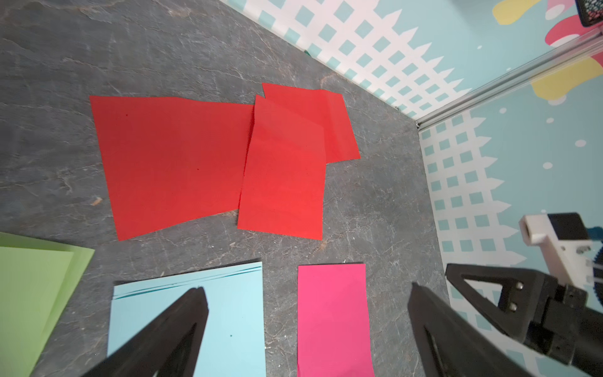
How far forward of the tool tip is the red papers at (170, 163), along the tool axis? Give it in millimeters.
173
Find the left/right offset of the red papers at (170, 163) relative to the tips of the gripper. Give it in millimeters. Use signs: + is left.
161
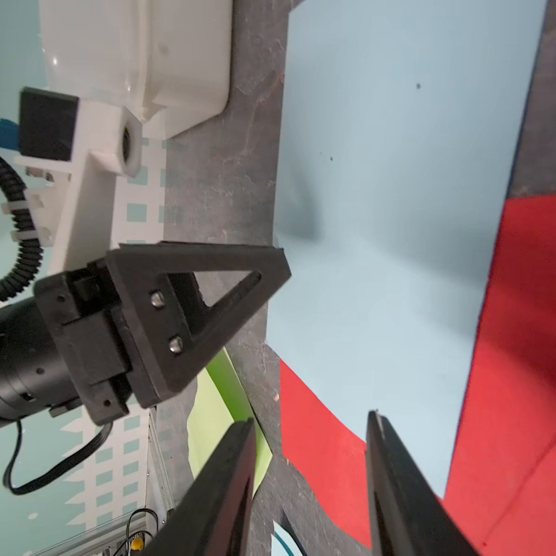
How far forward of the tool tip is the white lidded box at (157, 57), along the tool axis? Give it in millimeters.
210
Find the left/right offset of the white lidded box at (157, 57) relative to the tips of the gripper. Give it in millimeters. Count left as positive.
113
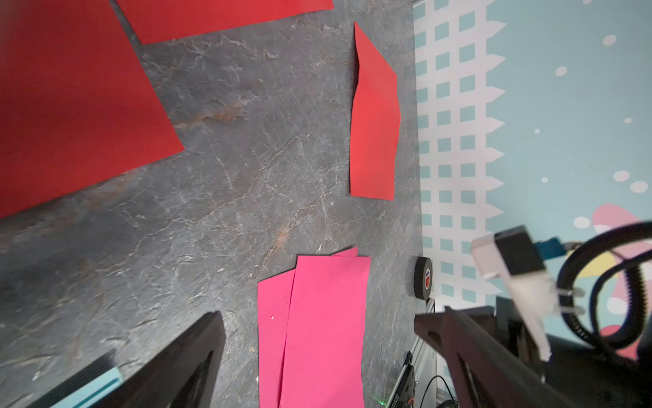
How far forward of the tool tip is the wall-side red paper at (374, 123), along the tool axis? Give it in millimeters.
279
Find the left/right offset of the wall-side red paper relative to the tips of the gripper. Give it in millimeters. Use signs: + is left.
-66
